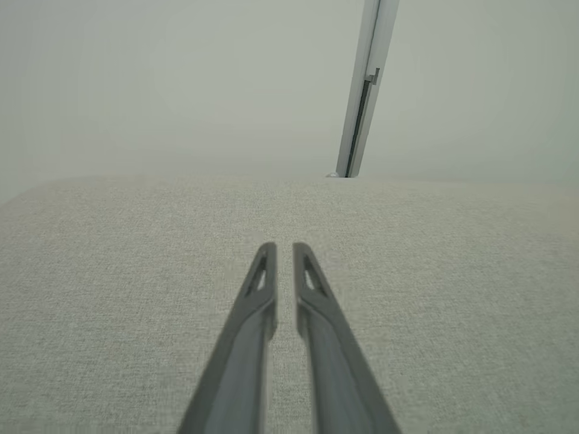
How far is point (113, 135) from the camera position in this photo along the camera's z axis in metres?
0.72

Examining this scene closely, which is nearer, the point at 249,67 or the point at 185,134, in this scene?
the point at 249,67

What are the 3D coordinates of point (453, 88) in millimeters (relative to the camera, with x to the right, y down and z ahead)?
(393, -309, 704)

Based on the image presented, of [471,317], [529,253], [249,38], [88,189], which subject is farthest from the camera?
[249,38]

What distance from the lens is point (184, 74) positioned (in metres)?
0.67

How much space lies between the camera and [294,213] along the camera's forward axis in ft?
1.19

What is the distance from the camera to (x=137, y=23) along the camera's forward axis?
2.004ft

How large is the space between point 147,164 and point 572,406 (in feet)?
2.78

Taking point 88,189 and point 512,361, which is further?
point 88,189

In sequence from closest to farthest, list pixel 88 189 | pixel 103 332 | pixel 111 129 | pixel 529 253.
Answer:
pixel 103 332 → pixel 529 253 → pixel 88 189 → pixel 111 129

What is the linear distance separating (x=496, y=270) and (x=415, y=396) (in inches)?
7.04

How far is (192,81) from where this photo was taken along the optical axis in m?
0.68

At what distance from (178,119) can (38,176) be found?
408 mm

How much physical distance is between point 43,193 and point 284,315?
0.39 meters

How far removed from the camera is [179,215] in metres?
0.34

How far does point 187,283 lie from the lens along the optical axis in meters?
0.25

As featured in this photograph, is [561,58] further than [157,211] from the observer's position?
Yes

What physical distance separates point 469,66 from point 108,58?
0.81m

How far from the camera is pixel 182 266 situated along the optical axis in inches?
10.60

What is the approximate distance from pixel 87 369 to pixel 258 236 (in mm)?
181

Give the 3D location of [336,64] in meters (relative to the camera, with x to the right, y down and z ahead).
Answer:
(0.109, -0.347, 0.678)

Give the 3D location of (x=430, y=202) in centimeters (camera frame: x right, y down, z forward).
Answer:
(20.2, -2.0, 41.6)

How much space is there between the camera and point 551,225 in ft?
1.31
